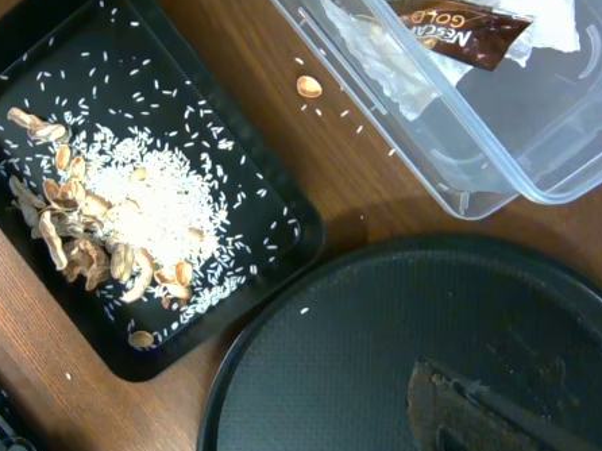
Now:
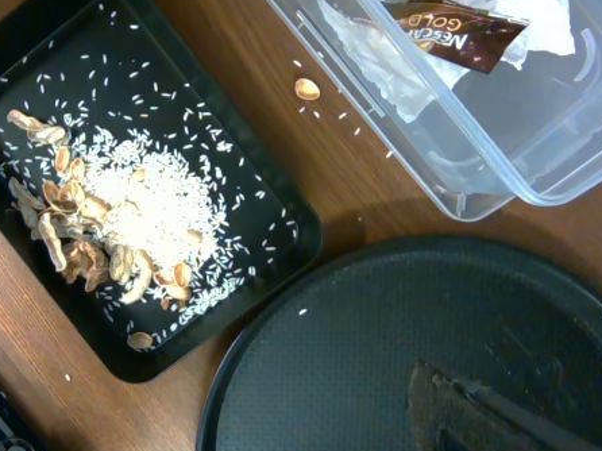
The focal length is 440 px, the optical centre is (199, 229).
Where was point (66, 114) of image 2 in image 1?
[67, 111]
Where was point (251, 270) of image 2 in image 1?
[253, 269]
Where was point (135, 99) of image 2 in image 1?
[136, 96]
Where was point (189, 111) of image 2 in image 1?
[190, 109]
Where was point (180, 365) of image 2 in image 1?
[181, 364]
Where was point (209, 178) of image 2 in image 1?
[211, 176]
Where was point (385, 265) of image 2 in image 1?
[387, 264]
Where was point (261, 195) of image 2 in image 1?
[262, 193]
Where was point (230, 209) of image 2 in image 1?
[231, 208]
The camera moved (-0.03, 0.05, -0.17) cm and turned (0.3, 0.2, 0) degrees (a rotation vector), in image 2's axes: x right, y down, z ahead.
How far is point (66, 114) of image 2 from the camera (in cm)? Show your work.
Same point in image 1: (67, 111)
Lens distortion: small
Without the rotation = (67, 111) rotated by (-0.3, -0.2, 0) degrees = (66, 113)
Disparity in y = 113 − 114 = -1 px, too small to triangulate
Depth by eye ≈ 35.1 cm
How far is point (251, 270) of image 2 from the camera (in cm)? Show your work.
Same point in image 1: (253, 269)
Lens distortion: small
Without the rotation = (253, 269) rotated by (-0.3, -0.2, 0) degrees = (251, 271)
Disparity in y = 271 − 270 = 1 px, too small to triangulate
Depth by eye ≈ 35.3 cm
